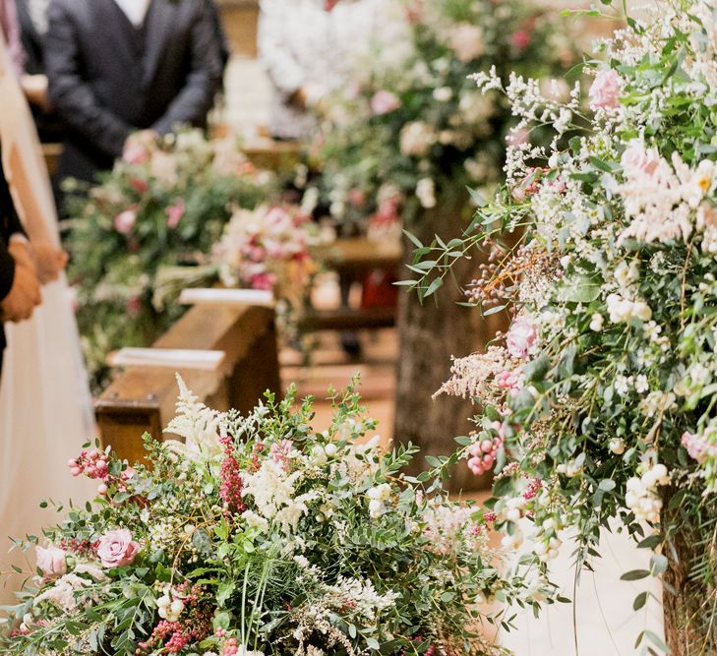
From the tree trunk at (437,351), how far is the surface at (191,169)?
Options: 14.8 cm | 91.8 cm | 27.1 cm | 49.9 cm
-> 91.8 cm
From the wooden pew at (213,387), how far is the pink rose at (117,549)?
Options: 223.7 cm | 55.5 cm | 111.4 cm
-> 111.4 cm
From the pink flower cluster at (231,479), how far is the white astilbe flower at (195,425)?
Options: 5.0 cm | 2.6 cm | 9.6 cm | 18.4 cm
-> 9.6 cm
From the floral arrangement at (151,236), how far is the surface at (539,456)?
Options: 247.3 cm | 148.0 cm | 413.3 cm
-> 247.3 cm
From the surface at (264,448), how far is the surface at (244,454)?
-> 2.8 cm
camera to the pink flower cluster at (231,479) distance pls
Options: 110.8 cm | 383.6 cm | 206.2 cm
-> 206.2 cm
